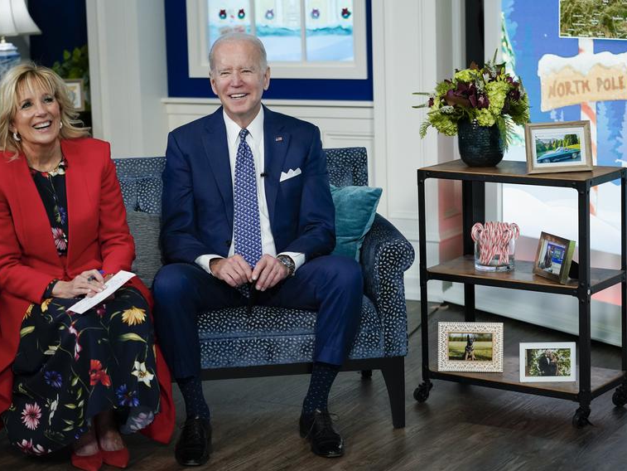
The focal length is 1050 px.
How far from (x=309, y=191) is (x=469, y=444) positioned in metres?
0.91

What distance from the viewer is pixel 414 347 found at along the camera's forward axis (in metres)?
4.06

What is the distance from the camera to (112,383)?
2.89 meters

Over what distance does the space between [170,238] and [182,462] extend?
68 cm

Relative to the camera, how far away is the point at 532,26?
4.21 m

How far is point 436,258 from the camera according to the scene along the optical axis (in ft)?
15.4

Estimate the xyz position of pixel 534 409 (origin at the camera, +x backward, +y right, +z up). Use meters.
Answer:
(-3.41, 0.72, -0.56)

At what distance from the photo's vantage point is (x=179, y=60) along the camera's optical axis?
17.7 feet

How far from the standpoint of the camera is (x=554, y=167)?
3.22 m

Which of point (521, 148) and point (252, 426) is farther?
point (521, 148)

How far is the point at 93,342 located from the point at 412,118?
2.13 metres

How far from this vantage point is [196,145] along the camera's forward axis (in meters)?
3.28

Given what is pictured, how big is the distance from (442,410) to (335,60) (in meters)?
2.05

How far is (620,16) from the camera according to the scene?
385 centimetres

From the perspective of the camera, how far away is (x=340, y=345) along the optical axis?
10.0 feet

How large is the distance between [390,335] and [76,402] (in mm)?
940

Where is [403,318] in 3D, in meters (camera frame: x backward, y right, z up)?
(-3.16, 0.27, -0.25)

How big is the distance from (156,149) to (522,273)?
258 cm

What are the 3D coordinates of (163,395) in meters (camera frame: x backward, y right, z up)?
(-3.08, -0.44, -0.47)

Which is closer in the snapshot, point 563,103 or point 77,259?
point 77,259
